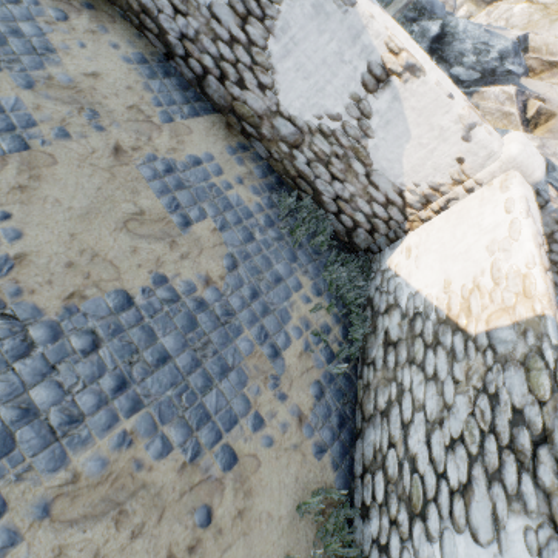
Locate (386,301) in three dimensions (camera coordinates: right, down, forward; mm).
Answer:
(1620, 302, 7288)

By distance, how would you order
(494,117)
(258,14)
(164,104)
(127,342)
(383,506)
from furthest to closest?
(494,117), (164,104), (258,14), (383,506), (127,342)

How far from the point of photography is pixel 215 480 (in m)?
5.48

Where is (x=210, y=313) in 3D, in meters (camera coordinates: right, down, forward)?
(-0.76, 0.36, 6.21)

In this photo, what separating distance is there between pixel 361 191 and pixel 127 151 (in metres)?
3.32

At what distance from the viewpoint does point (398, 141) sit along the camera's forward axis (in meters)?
6.62

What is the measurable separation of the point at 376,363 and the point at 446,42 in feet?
39.5

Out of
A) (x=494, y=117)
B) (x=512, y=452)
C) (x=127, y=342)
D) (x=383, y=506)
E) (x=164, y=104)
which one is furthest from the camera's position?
(x=494, y=117)

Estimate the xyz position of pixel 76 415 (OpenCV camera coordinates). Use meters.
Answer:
(-1.75, 1.16, 5.02)

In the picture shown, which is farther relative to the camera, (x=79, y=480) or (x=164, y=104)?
(x=164, y=104)

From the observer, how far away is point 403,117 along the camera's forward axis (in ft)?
20.9

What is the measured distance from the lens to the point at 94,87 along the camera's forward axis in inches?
258

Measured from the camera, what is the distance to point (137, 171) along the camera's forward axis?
6.42 m

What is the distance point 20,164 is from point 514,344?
220 inches

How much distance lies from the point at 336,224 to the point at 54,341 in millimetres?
4399

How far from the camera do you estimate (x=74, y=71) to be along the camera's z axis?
21.3 ft

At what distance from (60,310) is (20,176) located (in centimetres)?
152

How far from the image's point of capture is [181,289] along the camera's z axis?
6.12 meters

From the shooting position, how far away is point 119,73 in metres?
6.89

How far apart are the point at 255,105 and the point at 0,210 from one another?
3.65 meters

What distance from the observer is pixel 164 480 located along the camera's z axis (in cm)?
522

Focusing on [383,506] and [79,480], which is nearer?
[79,480]
